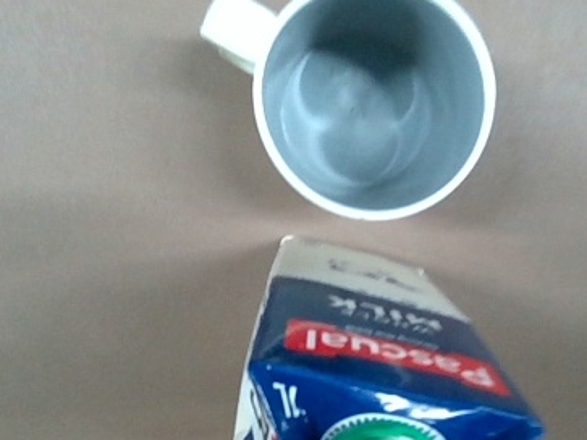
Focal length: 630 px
Q: Range to the cup located at (374, 93)? I need it in centimetres. A rough figure will do.
A: 31 cm
Q: Say the depth of the surface at (290, 42). I need it in centimetres. A rough figure will do.
A: 24 cm
Q: Quick one: the surface at (442, 41) or the surface at (240, 274), which is farther out from the camera?
A: The surface at (240, 274)
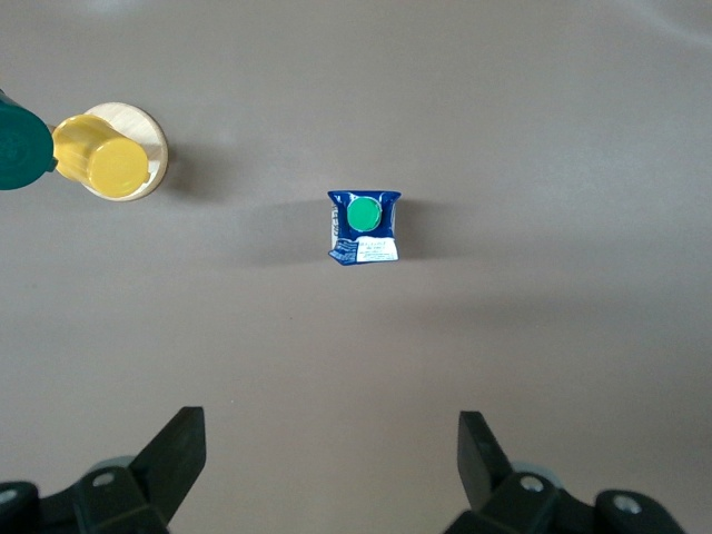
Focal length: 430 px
Q: Range to the milk located at (366, 227)? I need it in centimetres. A rough figure will do.
A: 40 cm
Q: Say the depth of the surface at (140, 122). I need it in centimetres. A rough figure will do.
A: 58 cm
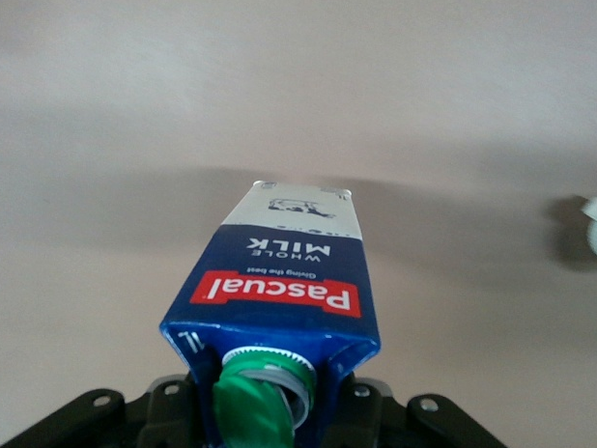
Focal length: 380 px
Q: Range to the surface at (557, 31)? I need it in centimetres. A rough figure will do.
A: 36 cm
Q: Say the depth of the green cap located at (254, 406). I need it in centimetres. A rough figure will do.
A: 11 cm
